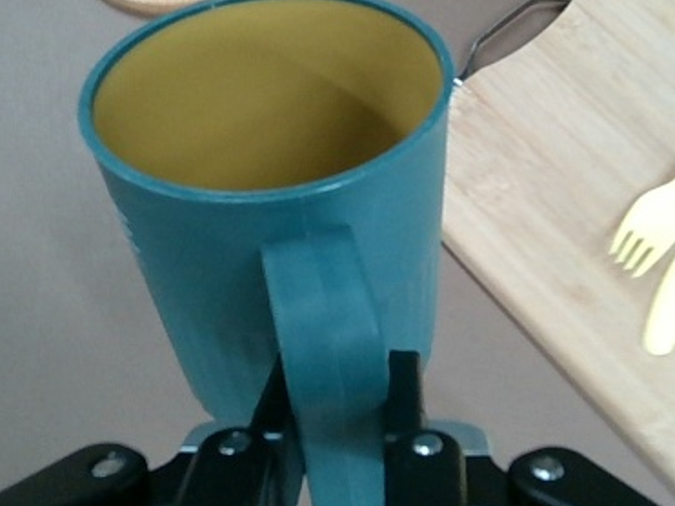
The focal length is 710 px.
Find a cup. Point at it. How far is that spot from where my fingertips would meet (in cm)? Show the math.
Where the fingertips would meet: pixel (347, 420), depth ≈ 16.4 cm
Cup: pixel (266, 199), depth ≈ 13.2 cm
Forward = object depth - fingertip depth = 13.2 - 16.4 = -3.2 cm
Right of the fingertips ≈ -1.3 cm
Down from the fingertips ≈ -5.4 cm
Distance = √(forward² + right² + down²) = √((-3.2)² + (-1.3)² + (-5.4)²) = 6.4 cm
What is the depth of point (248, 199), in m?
0.132
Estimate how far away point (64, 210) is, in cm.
35.1
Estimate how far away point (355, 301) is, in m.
0.126
